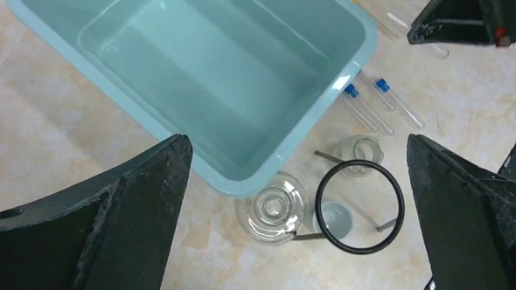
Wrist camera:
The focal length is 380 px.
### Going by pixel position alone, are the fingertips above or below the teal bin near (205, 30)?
below

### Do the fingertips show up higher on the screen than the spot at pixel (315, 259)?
yes

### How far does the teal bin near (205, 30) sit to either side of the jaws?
left 12.1 centimetres

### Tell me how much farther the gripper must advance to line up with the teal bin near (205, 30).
about 30.1 centimetres

